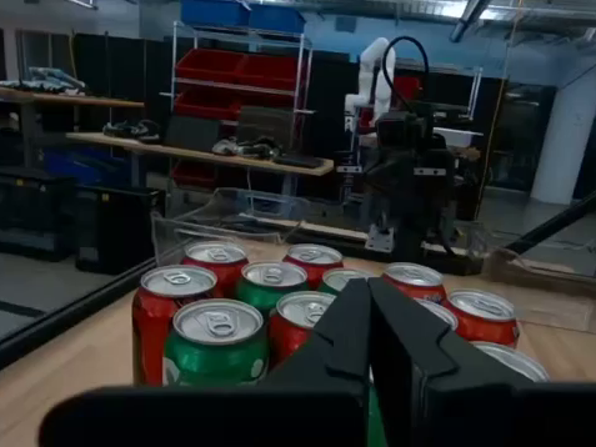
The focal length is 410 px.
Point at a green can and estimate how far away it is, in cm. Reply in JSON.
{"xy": [271, 280], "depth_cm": 32.5}
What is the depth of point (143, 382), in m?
0.298
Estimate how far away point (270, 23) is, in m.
3.675
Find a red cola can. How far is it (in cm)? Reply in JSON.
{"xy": [416, 279], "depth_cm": 36.3}
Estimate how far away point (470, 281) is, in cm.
72.2
